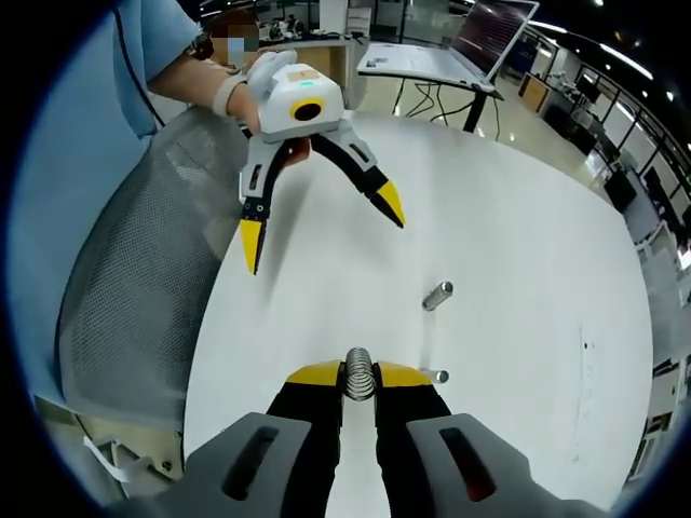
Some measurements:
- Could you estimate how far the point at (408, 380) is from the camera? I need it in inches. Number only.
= 3.4
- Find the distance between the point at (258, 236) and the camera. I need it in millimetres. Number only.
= 193
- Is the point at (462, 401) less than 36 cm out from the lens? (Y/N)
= Y
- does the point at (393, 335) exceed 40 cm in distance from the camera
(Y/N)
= N
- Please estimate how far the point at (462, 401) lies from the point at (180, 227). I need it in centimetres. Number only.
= 40.5
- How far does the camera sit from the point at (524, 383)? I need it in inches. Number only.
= 8.0
